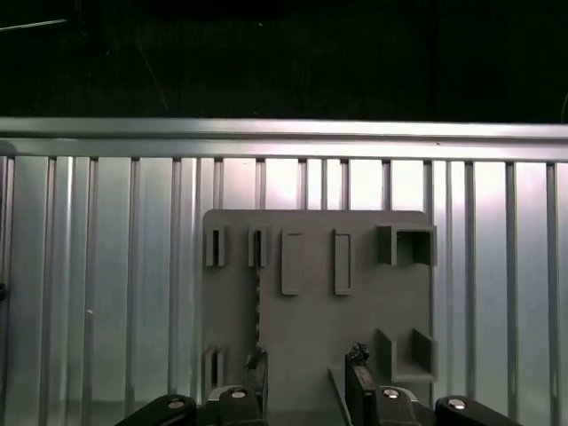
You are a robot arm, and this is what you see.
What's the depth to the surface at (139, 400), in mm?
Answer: Around 323 millimetres
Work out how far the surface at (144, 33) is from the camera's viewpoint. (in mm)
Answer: Around 1135 millimetres
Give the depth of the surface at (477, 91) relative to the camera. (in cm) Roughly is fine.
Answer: Around 114 centimetres
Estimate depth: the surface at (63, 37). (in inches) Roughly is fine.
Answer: Around 44 inches
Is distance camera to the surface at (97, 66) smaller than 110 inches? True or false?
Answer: True
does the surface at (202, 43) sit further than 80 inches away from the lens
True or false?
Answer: False
